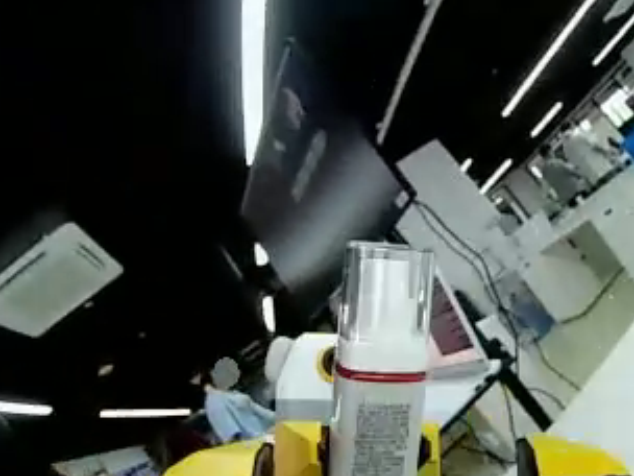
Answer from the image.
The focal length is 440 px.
Prompt: I'd like to know the distance between the spot at pixel column 553, row 347 and the spot at pixel column 249, row 30. Measure in metres.
Response: 3.27 m

Prompt: I want to know how far the spot at pixel column 580, row 278 is from the camera. Measure in metres.
Response: 3.41 m

Prompt: So is the spot at pixel column 553, row 347 further from the camera than 2.2 m, would you say? Write 1 for yes and 0 for no.
Response: 1

Prompt: what depth is the spot at pixel column 265, row 228 at
Measure in metres.
Response: 1.12 m

Prompt: How far off is the spot at pixel column 574, row 324 from the spot at pixel column 524, row 209 in metres?
Response: 2.04 m

Prompt: Seen from the camera, which is farther off, the spot at pixel column 249, row 30 or the spot at pixel column 491, row 165?
Response: the spot at pixel column 491, row 165

Prompt: Tell me the distance between the camera and the spot at pixel column 524, row 209. Measure in metres.
Response: 5.00 m

Prompt: I'd like the distance from the camera to the spot at pixel column 574, row 324. Measure in metres.
Response: 3.33 m

